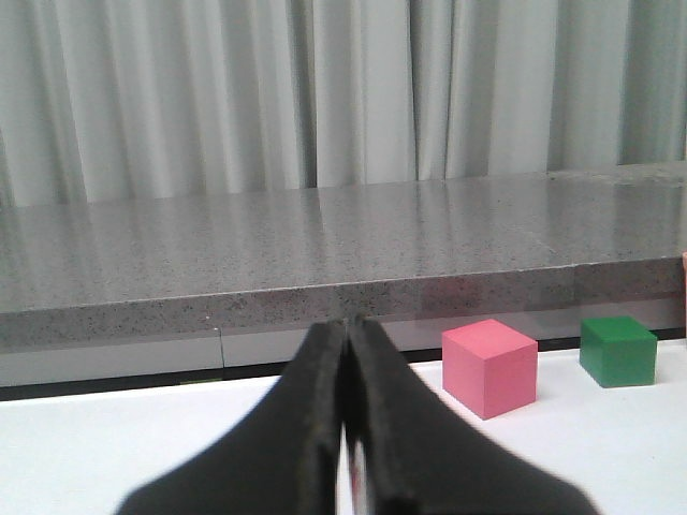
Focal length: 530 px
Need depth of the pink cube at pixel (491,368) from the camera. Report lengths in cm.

I'd estimate 44.8 cm.

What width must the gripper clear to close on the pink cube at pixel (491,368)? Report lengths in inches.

About 3.3 in across.

